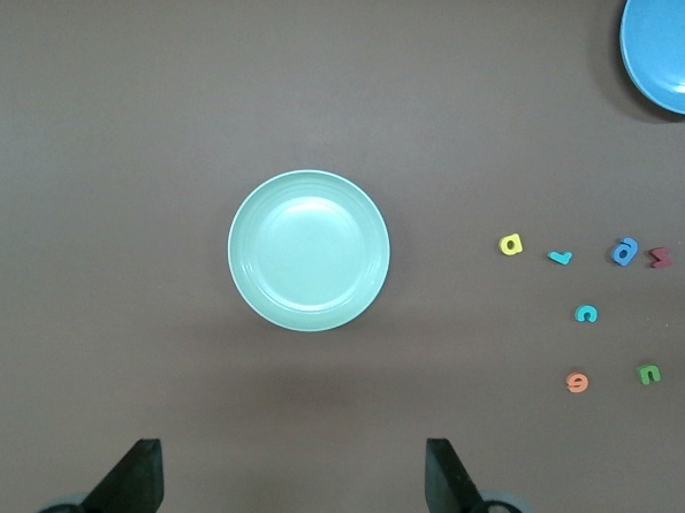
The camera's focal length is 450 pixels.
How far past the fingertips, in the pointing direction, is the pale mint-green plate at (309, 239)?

approx. 401 millimeters

